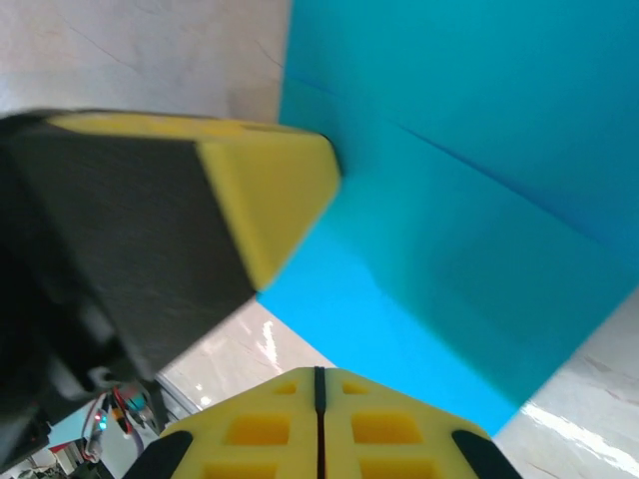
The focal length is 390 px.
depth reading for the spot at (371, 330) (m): 0.126
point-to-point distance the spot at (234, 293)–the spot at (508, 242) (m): 0.062
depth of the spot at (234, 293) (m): 0.088
